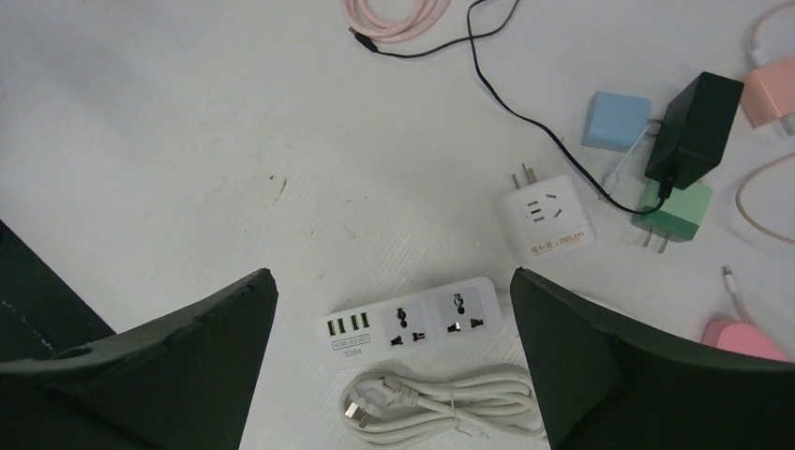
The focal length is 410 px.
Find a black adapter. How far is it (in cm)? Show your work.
Location: (688, 149)
Opposite edges: (675, 186), (714, 75)
Apparent size = sqrt((714 - 675)^2 + (186 - 75)^2) = 118 px
Real size: about 8.2 cm
Depth = focal length * real size / apparent size = 410 * 8.2 / 118 = 28.5 cm
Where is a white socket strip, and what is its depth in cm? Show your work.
Location: (448, 314)
Opposite edges: (320, 344), (498, 304)
Apparent size = sqrt((498 - 320)^2 + (344 - 304)^2) = 182 px
Real size: about 15.5 cm
Depth = focal length * real size / apparent size = 410 * 15.5 / 182 = 34.9 cm
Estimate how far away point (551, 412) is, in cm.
11.3
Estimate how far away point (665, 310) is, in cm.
32.7
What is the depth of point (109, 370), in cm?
6.3
